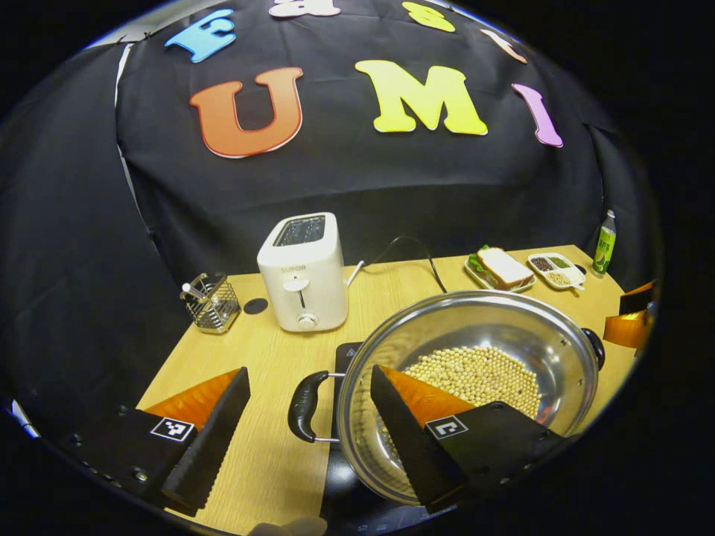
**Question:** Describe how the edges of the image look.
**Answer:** The edges are dark and curved, as with a fisheye lens.

**Question:** Does the wooden table at x=264, y=357 fall at a range of less than 5.3 inches from the camera?
**Answer:** Nope.

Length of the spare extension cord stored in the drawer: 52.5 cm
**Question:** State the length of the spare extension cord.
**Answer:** 52.5 cm

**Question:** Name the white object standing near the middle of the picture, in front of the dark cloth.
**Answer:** It is a white toaster.

**Question:** Which object has the greater depth, the point at x=246, y=330 or the point at x=438, y=256?
**Answer:** The point at x=438, y=256.

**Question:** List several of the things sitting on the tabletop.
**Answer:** Toaster, metal pot, sandwich, wire basket, bottle

**Question:** Which is further off, the point at x=491, y=301 or the point at x=364, y=336?
**Answer:** The point at x=364, y=336.

